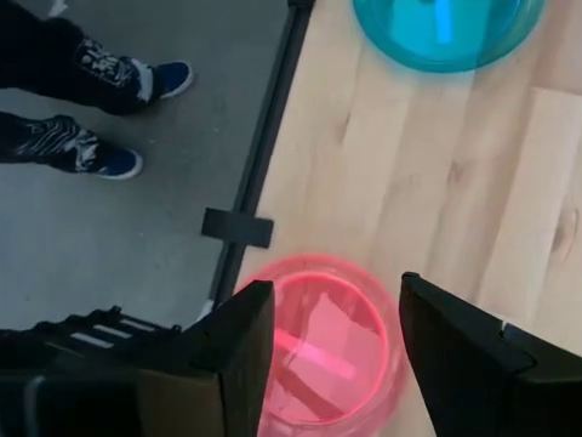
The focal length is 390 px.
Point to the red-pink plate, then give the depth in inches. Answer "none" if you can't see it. (x=326, y=352), 12.7 inches
